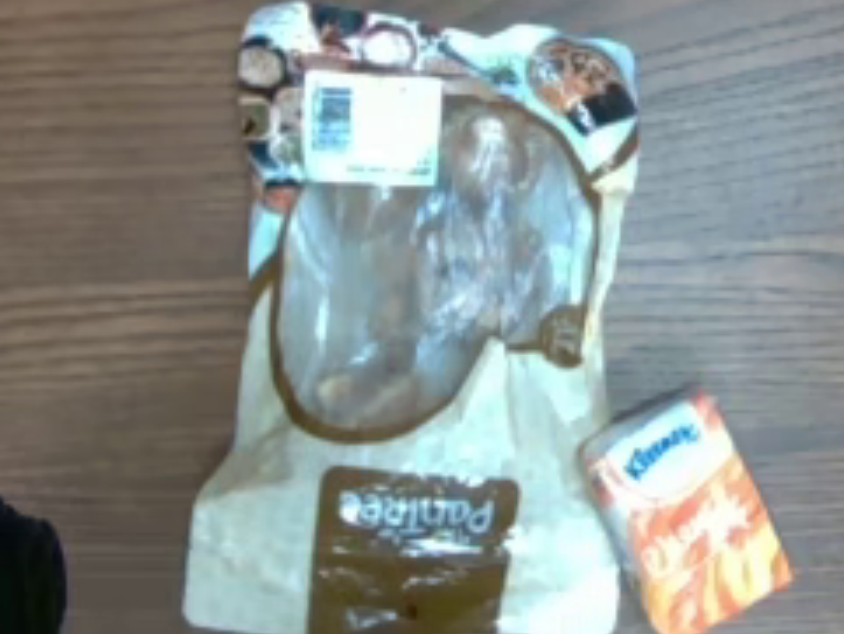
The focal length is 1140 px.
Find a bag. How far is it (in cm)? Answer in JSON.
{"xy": [393, 523], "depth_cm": 39.3}
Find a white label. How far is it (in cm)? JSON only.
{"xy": [369, 110], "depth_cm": 41.0}
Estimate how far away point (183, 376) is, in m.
0.424
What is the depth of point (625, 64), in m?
0.453
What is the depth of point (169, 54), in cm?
44.0
